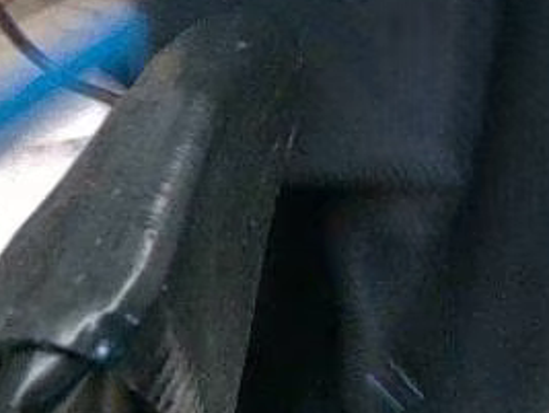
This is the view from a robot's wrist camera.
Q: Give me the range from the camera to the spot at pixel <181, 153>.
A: About 7 centimeters from the camera.
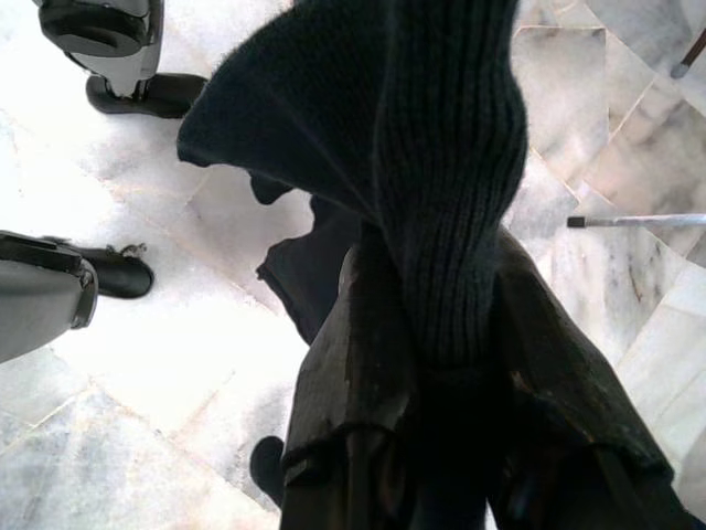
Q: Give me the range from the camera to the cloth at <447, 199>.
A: About 6 centimeters from the camera.
